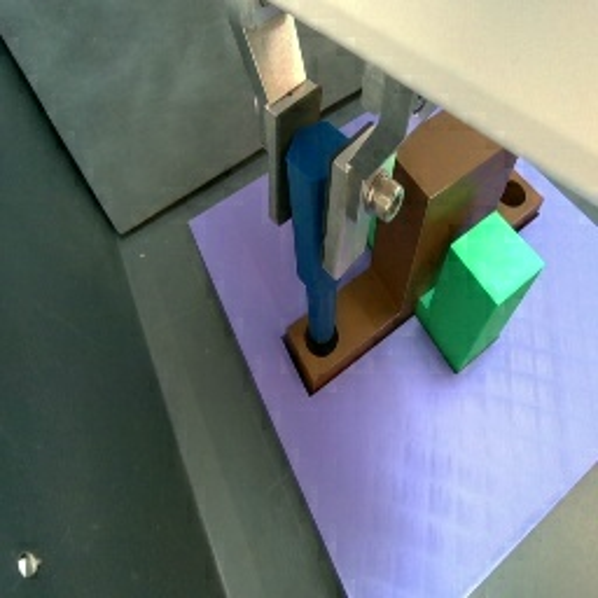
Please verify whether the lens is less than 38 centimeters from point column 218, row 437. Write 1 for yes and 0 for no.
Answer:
1
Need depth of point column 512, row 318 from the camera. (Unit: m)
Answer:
roughly 0.215 meters
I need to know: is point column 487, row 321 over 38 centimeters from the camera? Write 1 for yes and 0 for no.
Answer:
0
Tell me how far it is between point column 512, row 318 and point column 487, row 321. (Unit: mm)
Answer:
roughly 62 millimeters
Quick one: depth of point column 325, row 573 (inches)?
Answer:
roughly 8.5 inches
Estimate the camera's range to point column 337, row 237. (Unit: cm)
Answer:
roughly 12.9 centimeters
